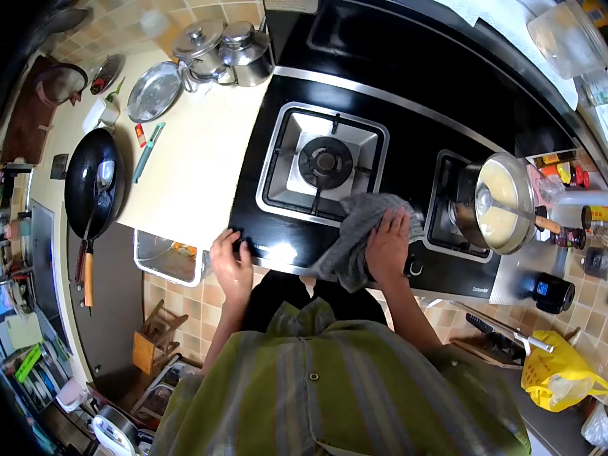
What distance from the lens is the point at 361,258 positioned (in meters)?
0.51

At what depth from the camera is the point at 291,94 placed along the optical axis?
3.467 feet

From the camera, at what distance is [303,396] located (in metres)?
0.21

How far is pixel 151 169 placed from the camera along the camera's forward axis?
53.6 cm

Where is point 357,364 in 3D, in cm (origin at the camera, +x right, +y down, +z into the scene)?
(6.2, 16.8, 24.8)

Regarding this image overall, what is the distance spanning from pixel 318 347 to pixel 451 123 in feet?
2.17

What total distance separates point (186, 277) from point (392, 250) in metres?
0.57

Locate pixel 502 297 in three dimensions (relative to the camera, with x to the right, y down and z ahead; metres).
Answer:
(0.680, 0.239, 0.566)

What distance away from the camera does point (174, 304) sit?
1.32 metres

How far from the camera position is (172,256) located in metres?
0.74

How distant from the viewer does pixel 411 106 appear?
0.53 m

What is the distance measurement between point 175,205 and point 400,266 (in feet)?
1.87

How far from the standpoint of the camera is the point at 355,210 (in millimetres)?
510

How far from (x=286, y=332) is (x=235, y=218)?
0.48 meters

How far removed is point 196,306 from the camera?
4.459ft

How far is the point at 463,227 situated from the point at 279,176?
45.2cm

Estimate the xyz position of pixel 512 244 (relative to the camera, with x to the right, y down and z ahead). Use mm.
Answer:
(512, 38, 406)
